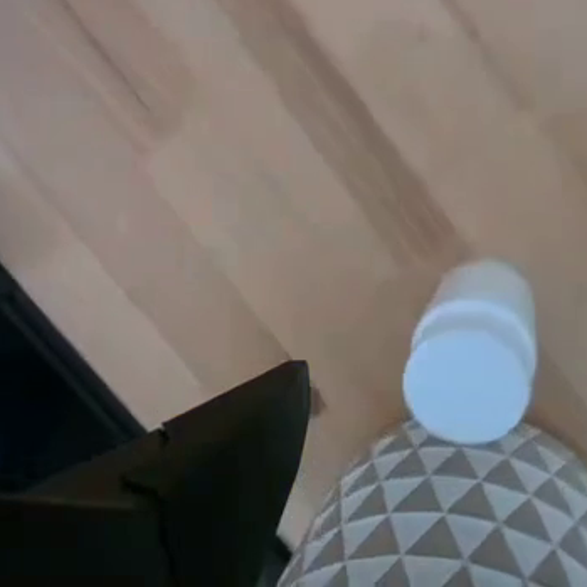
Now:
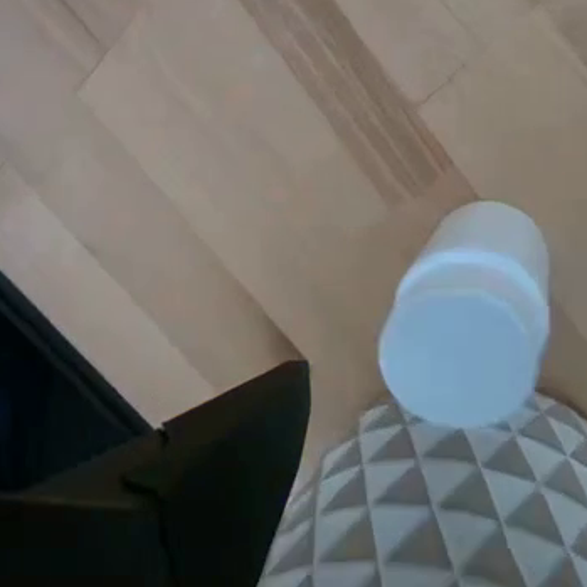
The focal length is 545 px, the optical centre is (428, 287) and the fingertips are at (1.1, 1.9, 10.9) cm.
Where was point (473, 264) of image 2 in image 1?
[477, 312]
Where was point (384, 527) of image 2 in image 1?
[403, 529]
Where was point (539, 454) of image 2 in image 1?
[528, 473]
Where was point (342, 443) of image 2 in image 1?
[358, 466]
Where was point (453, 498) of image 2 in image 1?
[459, 505]
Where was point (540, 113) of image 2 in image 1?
[527, 191]
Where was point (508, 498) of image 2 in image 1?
[505, 506]
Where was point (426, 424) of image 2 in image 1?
[434, 447]
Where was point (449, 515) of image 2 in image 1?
[457, 518]
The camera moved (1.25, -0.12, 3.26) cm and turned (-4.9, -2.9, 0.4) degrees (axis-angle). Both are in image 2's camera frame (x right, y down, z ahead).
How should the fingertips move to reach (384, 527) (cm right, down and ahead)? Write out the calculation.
Same point in image 1: (403, 529)
Lens distortion: small
Without the rotation = (403, 529) rotated by (4.9, 2.9, -0.4) degrees = (432, 475)
Disparity in y = 475 - 527 = -52 px
Pixels from centre = 475 - 287 = 188 px
Depth = (focal length * move down - pixels from centre * move ahead) / disparity = (545 * (-0.12) - 188 * 3.26) / (-52) = (-65.4 - 612.88) / (-52) = -678.28 / (-52) = 13.0 cm
Right of the camera = (x - centre x) * depth / focal length = (384 - 428) * 13.0 / 545 = -1.0 cm
Down from the camera = (y - centre y) * depth / focal length = (527 - 287) * 13.0 / 545 = 5.7 cm
Offset = (right, down, depth) - fingertips = (-1.0, 5.7, 13.0) - (1.1, 1.9, 10.9) = (-2.1, 3.8, 2.1) cm
Between the fingers? no
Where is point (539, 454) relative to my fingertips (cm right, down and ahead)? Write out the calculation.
Same point in image 1: (528, 473)
Lens distortion: small
Without the rotation = (528, 473) rotated by (4.9, 2.9, -0.4) degrees = (555, 423)
Disparity in y = 423 - 454 = -31 px
Pixels from centre = 423 - 287 = 136 px
Depth = (focal length * move down - pixels from centre * move ahead) / disparity = (545 * (-0.12) - 136 * 3.26) / (-31) = (-65.4 - 443.36) / (-31) = -508.76 / (-31) = 16.4 cm
Right of the camera = (x - centre x) * depth / focal length = (539 - 428) * 16.4 / 545 = 3.3 cm
Down from the camera = (y - centre y) * depth / focal length = (454 - 287) * 16.4 / 545 = 5.0 cm
Offset = (right, down, depth) - fingertips = (3.3, 5.0, 16.4) - (1.1, 1.9, 10.9) = (2.2, 3.1, 5.5) cm
Between the fingers? no
